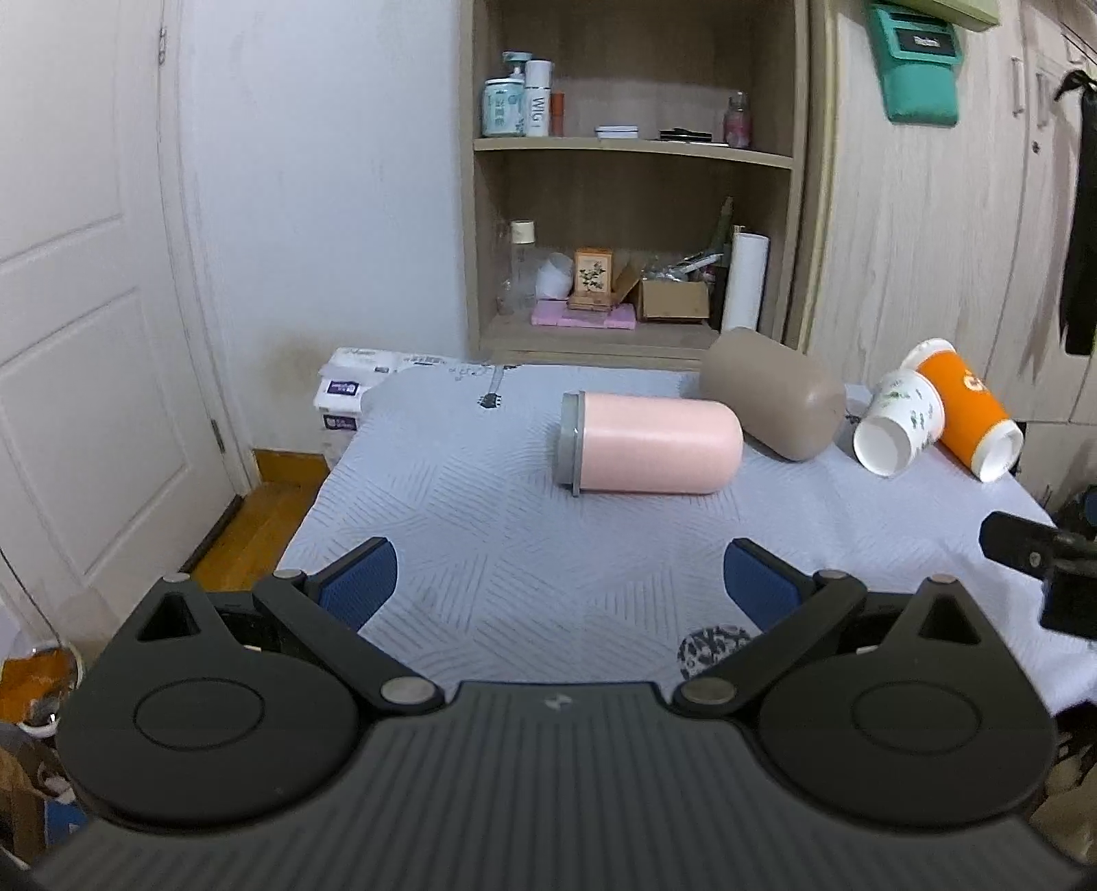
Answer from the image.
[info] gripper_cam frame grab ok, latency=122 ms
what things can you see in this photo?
there's a pink cup, a taupe rounded container, two paper cups, a shelf unit with bottles and boxes, a white door and a black gripper.
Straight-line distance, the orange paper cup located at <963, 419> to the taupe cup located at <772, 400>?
That's roughly 20.6 centimetres.
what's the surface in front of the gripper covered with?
it's covered with a pale cloth that has a patterned line texture.
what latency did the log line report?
the log line reported a latency of 122 ms.
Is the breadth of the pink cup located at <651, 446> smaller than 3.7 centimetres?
No.
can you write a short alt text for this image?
a robot gripper faces several cups lying on their sides in a room with open shelves.
